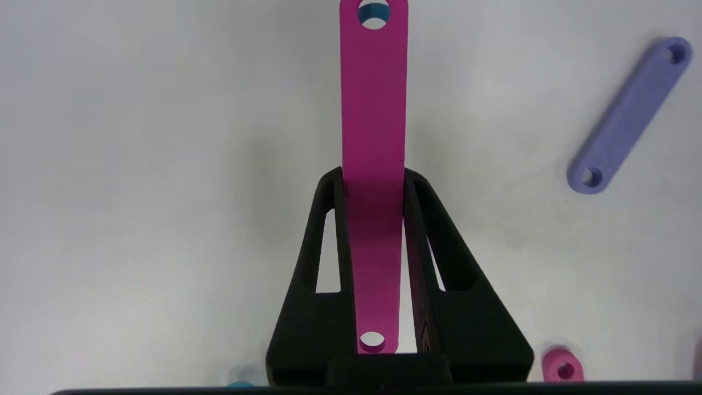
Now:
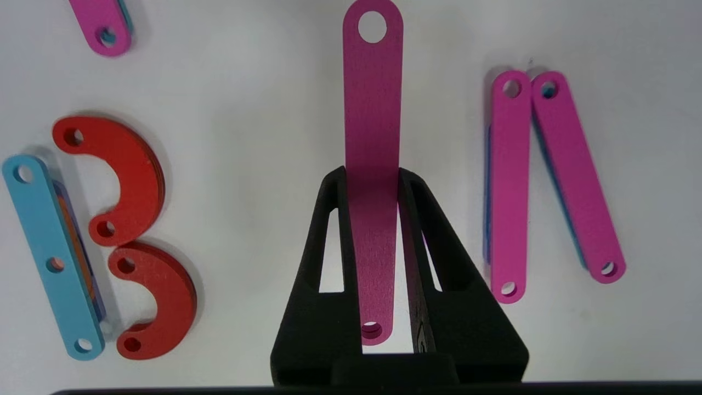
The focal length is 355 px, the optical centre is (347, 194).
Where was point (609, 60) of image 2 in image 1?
out of view
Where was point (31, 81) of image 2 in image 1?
[255, 305]
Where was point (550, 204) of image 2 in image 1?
out of view
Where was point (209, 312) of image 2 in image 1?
out of view
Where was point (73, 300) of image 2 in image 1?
out of view
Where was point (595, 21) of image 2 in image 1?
out of view
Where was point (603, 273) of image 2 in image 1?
out of view
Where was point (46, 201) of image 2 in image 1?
out of view
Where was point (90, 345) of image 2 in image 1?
out of view
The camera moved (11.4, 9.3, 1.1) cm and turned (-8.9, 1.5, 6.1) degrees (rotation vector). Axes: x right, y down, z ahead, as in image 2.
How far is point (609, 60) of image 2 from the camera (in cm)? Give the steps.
In image 1: out of view, so can't triangulate
Depth ~ 19.0 cm
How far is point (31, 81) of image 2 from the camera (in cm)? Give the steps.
In image 1: (255, 305)
Lens distortion: small
With the camera's turn undone = (255, 305) rotated by (8.9, -1.5, -6.1) degrees = (258, 257)
Parallax in x = 258 - 31 = 227 px
Pixels from centre = 258 - 347 = -89 px
Depth = (focal length * move right - pixels from centre * move ahead) / parallax = (355 * 11.4 - (-89) * 1.1) / 227 = (4047 - (-97.9)) / 227 = 4144.9 / 227 = 18.3 cm
